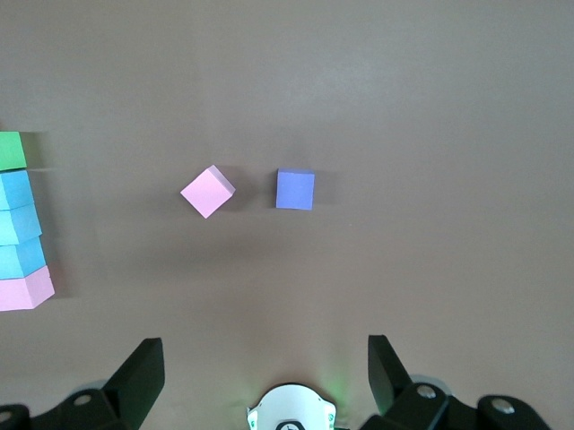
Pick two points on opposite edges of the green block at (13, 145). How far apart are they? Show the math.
True size ≈ 6.3 cm
Edge pixels: (13, 132), (13, 168)
Size in pixels = 168 - 132 = 36 px
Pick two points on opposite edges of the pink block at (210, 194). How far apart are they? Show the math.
True size ≈ 5.7 cm
Edge pixels: (196, 178), (220, 205)
Size in pixels = sqrt((220 - 196)^2 + (205 - 178)^2) = 36 px
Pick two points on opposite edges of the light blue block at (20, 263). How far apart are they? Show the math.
True size ≈ 5.5 cm
Edge pixels: (16, 246), (24, 276)
Size in pixels = sqrt((24 - 16)^2 + (276 - 246)^2) = 31 px
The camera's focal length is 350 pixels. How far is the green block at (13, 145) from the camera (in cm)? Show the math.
Distance = focal length * true size / size in pixels = 350 * 6.3 / 36 = 61.2 cm
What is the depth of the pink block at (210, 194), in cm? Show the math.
Distance = focal length * true size / size in pixels = 350 * 5.7 / 36 = 55.4 cm
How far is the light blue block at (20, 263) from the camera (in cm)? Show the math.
Distance = focal length * true size / size in pixels = 350 * 5.5 / 31 = 62.1 cm
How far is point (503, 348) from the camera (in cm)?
71.8
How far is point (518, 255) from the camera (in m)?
0.666
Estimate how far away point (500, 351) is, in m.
0.720
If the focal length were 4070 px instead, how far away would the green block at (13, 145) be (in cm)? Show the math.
Distance = focal length * true size / size in pixels = 4070 * 6.3 / 36 = 712.2 cm
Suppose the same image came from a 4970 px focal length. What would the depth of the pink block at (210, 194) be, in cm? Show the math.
Distance = focal length * true size / size in pixels = 4970 * 5.7 / 36 = 786.9 cm
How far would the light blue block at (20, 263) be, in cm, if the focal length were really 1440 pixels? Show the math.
Distance = focal length * true size / size in pixels = 1440 * 5.5 / 31 = 255.5 cm
